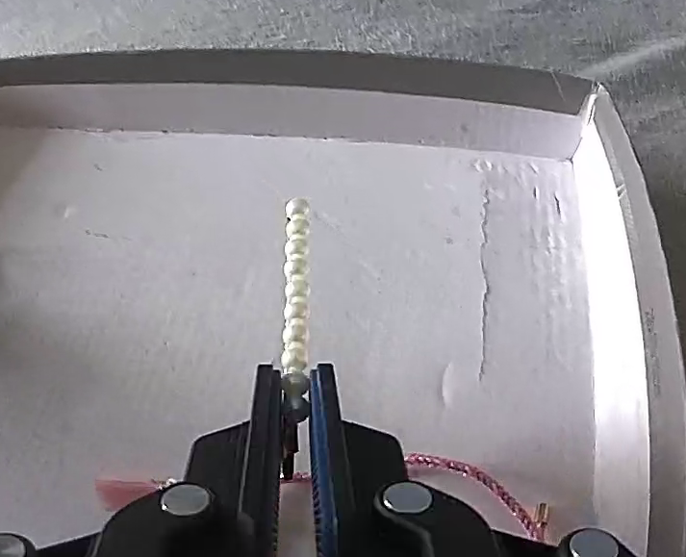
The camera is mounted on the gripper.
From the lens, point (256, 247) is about 0.19 m away.
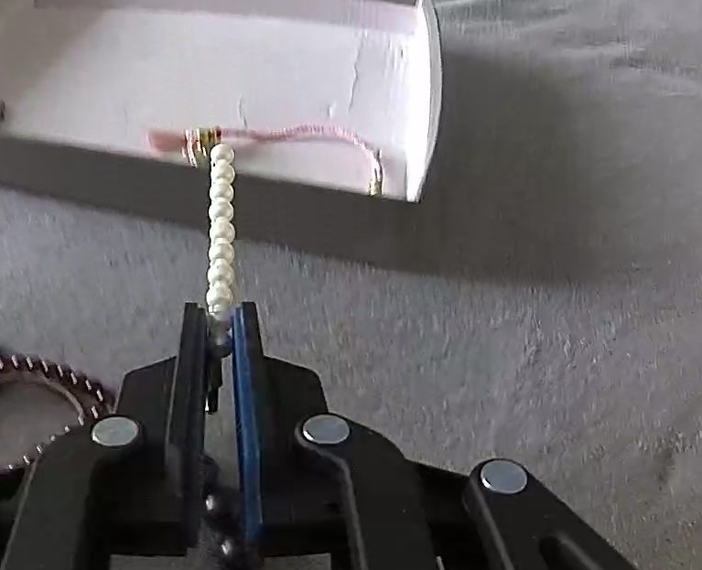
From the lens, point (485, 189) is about 0.26 m away.
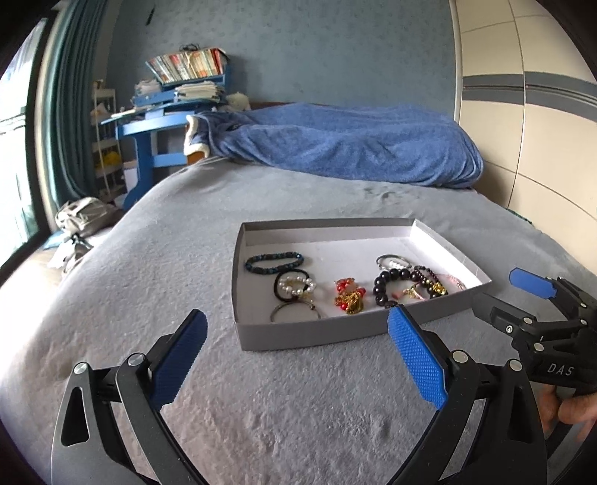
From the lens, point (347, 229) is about 0.35 m away.
